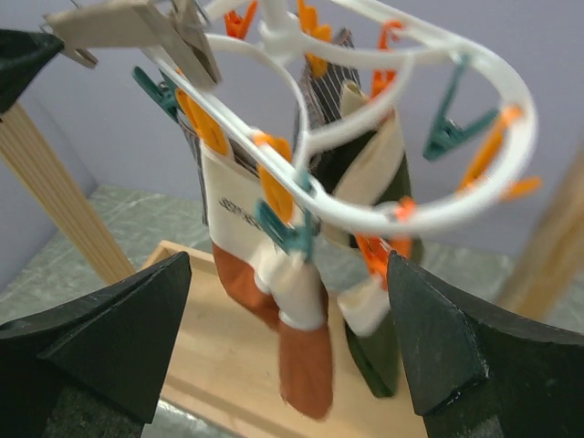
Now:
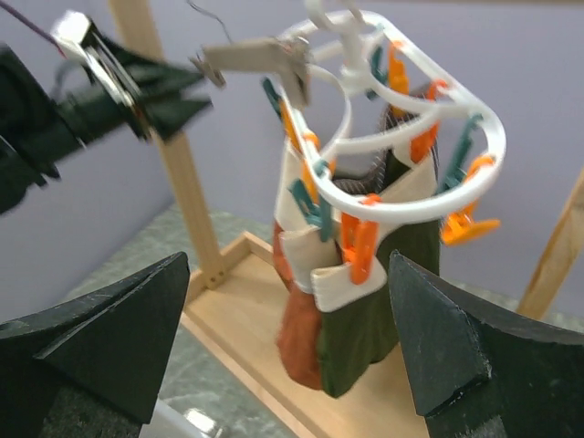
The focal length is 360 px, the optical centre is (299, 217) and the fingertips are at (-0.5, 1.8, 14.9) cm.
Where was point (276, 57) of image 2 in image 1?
[154, 25]
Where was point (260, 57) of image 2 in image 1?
[131, 26]
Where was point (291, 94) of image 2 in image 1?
[191, 72]
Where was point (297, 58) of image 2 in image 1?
[187, 21]
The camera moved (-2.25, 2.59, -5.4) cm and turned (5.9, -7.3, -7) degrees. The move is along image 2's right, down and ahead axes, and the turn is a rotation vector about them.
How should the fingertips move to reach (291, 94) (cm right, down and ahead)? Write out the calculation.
Same point in image 1: (191, 72)
Lens distortion: small
With the camera's turn undone = (191, 72) rotated by (-5.9, 7.3, 7) degrees = (257, 108)
Disparity in x = 257 − 291 = -34 px
Pixels from centre = 257 − 299 = -42 px
Depth = (focal length × move right − pixels from centre × move ahead) ÷ disparity = (360 × (-2.25) − (-42) × (-5.4)) ÷ (-34) = (-810 − 226.8) ÷ (-34) = -1036.8 ÷ (-34) = 30.5 cm
Right of the camera = (x − centre x) × depth ÷ focal length = (291 − 299) × 30.5 ÷ 360 = -0.7 cm
Down from the camera = (y − centre y) × depth ÷ focal length = (94 − 217) × 30.5 ÷ 360 = -10.4 cm
From the fingertips = (right, down, depth) − fingertips = (-0.7, -10.4, 30.5) − (-0.5, 1.8, 14.9) = (-0.2, -12.2, 15.6) cm
If I closed now, would that point be between the fingertips? no
